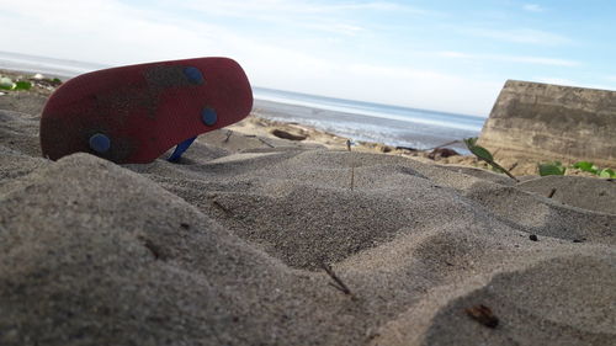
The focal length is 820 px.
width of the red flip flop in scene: 11.7 cm.
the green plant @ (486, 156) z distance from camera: 123.7 cm.
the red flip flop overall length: 26.2 cm.
